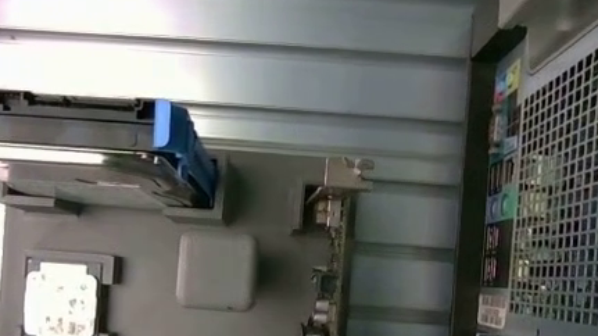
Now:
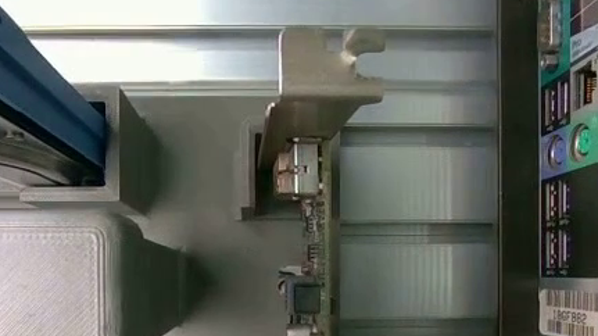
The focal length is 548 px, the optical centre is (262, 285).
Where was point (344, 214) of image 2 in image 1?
[357, 236]
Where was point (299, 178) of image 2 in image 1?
[329, 218]
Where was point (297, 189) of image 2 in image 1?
[328, 223]
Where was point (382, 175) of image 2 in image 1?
[384, 212]
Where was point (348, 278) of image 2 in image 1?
[357, 278]
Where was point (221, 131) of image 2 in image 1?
[281, 176]
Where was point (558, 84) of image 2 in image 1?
[498, 165]
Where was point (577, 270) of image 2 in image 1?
[498, 282]
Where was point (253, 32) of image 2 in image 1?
[305, 112]
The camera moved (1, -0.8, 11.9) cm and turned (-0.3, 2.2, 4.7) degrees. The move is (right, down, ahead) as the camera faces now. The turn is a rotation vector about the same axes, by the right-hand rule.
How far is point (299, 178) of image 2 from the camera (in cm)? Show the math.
In image 1: (329, 218)
Lens distortion: small
With the camera's turn undone = (329, 218) rotated by (0.3, -2.2, -4.7) degrees = (302, 211)
Parallax in y = 211 − 178 = 33 px
Pixels from centre = 211 − 285 = -74 px
Depth = (focal length × move down − pixels from centre × move ahead) / parallax = (548 × (-0.8) − (-74) × 11.9) / 33 = (-438.4 − (-880.6)) / 33 = 442.2 / 33 = 13.4 cm
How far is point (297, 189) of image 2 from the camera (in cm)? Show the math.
In image 1: (328, 223)
Lens distortion: small
With the camera's turn undone = (328, 223) rotated by (0.3, -2.2, -4.7) degrees = (301, 216)
Parallax in y = 216 − 189 = 27 px
Pixels from centre = 216 − 285 = -69 px
Depth = (focal length × move down − pixels from centre × move ahead) / parallax = (548 × (-0.8) − (-69) × 11.9) / 27 = (-438.4 − (-821.1)) / 27 = 382.7 / 27 = 14.2 cm
